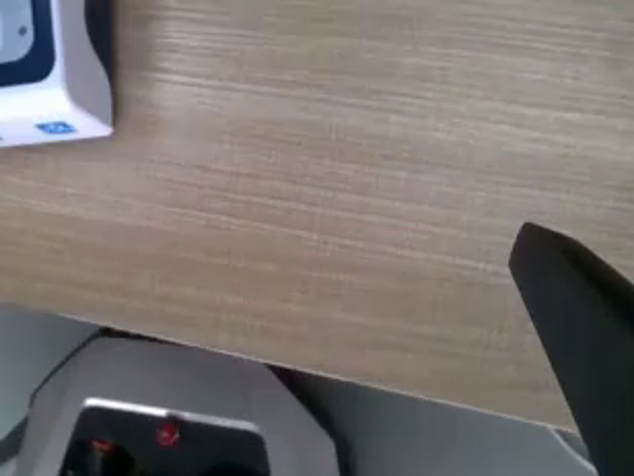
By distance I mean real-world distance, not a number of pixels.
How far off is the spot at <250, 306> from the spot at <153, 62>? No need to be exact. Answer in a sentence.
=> Measured in 3D, the distance from the spot at <153, 62> to the spot at <250, 306> is 0.14 metres.
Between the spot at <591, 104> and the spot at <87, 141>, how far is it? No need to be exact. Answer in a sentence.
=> From the spot at <87, 141> to the spot at <591, 104> it is 0.25 metres.
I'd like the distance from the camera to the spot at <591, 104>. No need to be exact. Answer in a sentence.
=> In this image, the depth of the spot at <591, 104> is roughly 0.33 metres.
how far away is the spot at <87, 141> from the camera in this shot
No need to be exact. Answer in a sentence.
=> The spot at <87, 141> appears at a camera distance of 0.36 metres.
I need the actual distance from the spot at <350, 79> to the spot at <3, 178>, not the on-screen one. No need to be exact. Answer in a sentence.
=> As the crow flies, the spot at <350, 79> to the spot at <3, 178> is 0.20 metres.
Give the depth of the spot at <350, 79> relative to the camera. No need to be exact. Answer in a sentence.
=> The image puts the spot at <350, 79> at a depth of 0.34 metres.
